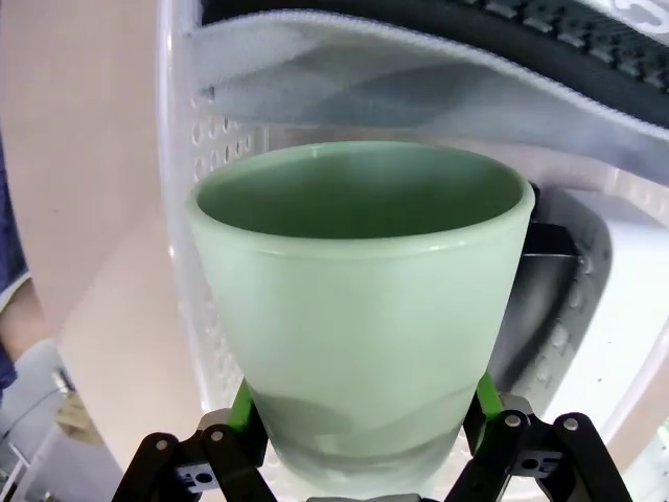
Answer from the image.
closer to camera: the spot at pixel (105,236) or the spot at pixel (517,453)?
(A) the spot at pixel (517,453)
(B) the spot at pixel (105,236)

(A)

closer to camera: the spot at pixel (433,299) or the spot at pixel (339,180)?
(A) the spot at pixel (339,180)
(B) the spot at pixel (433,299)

(B)

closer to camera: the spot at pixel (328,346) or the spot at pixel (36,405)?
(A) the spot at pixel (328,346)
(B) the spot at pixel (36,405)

(A)

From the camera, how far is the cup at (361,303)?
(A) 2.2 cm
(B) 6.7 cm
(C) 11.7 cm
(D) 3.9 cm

(B)

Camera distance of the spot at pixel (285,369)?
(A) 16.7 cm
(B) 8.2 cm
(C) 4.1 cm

(B)

